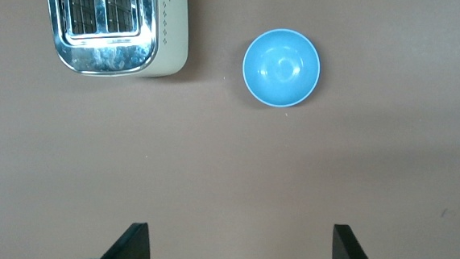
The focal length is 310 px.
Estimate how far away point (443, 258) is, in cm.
62.8
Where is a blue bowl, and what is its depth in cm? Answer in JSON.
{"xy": [282, 64], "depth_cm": 58.3}
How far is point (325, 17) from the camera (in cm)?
58.5
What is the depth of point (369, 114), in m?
0.601
